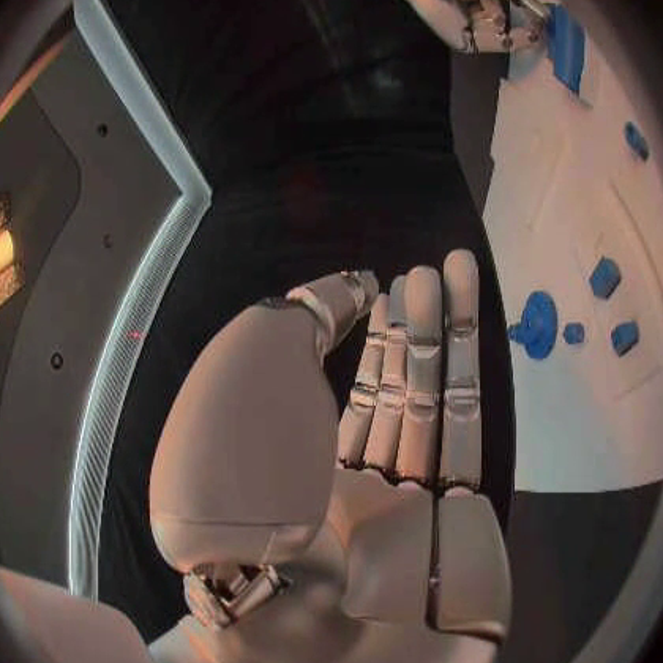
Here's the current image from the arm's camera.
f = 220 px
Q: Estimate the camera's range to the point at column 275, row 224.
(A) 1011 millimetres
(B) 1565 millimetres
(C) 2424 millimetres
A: A
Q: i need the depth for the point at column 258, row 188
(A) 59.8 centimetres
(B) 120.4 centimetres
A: B
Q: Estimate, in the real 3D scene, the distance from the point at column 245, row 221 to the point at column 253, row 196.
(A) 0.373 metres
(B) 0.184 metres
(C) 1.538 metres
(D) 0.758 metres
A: B
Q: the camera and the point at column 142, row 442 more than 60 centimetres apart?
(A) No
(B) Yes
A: B
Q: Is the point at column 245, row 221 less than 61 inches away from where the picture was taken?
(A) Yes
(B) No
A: A
